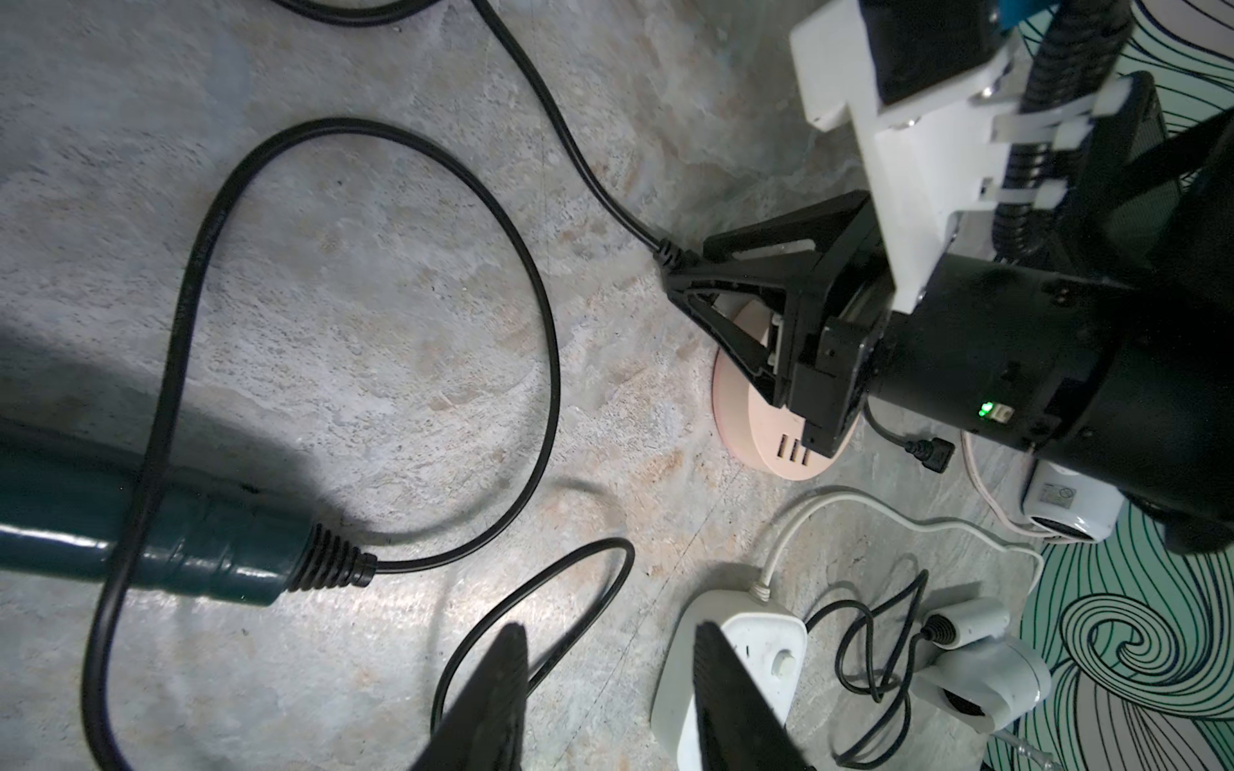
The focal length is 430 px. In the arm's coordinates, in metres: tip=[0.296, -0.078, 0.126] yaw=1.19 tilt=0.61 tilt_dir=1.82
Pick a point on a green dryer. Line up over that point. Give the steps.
Green dryer: at (166, 540)
Where the gripper would land: (482, 481)
Error right in the picture ≈ -0.096 m
Error up in the picture ≈ 0.008 m, after correcting for the viewing angle (in raw pixels, the point is below the landing spot)
Picture right, in the arm's axes = (cos(yaw), sin(yaw)) = (cos(1.19), sin(1.19)) = (0.372, 0.928)
Picture up, in the arm's axes = (-sin(yaw), cos(yaw)) = (-0.928, 0.372)
Move = error right · picture right + error up · picture up = -0.096 · (0.372, 0.928) + 0.008 · (-0.928, 0.372) = (-0.043, -0.086) m
New position = tip + move = (0.296, -0.078) + (-0.043, -0.086) = (0.253, -0.164) m
Distance to move = √((-0.043)² + (-0.086)²) = 0.096 m
Lined up to begin with (within 0.02 m)? 0.096 ≥ 0.02, so no
